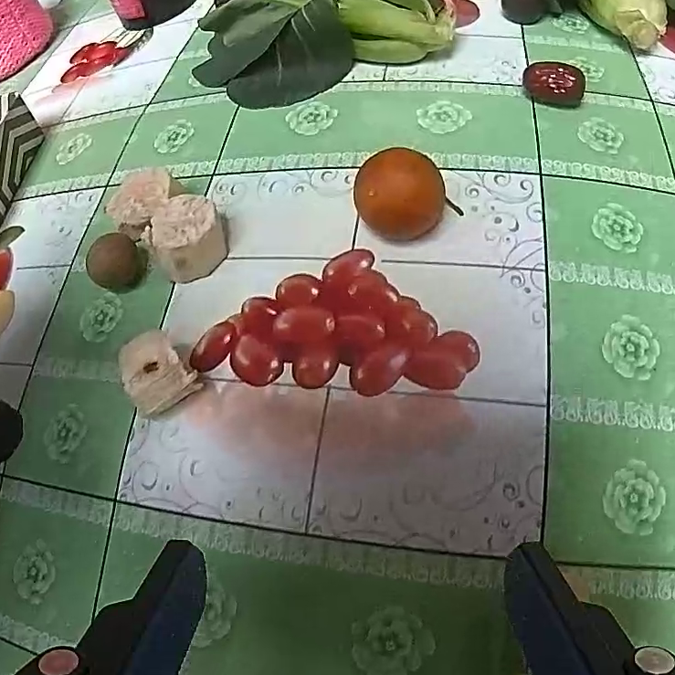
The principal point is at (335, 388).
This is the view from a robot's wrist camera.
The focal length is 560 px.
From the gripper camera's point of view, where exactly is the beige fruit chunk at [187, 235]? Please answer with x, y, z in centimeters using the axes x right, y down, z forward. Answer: [-5.8, -6.0, 18.7]
